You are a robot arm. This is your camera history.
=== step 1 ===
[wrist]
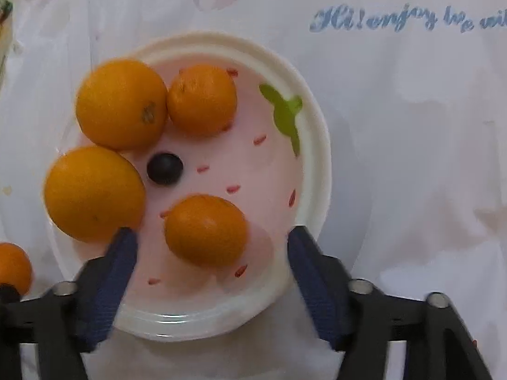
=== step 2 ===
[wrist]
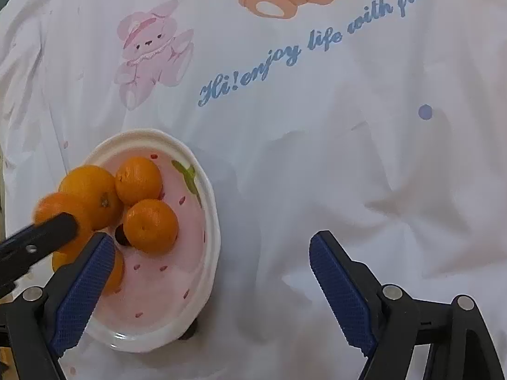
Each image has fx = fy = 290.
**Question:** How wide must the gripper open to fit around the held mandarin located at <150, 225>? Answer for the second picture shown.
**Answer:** 4.5 cm

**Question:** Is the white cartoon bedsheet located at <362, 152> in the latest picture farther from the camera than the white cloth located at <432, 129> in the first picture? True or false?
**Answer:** true

